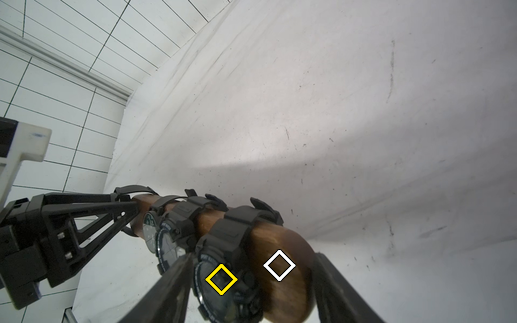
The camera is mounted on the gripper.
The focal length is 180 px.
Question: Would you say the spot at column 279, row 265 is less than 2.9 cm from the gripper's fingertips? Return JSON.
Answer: {"result": true}

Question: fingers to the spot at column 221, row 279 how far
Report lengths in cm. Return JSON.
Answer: {"result_cm": 2.2}

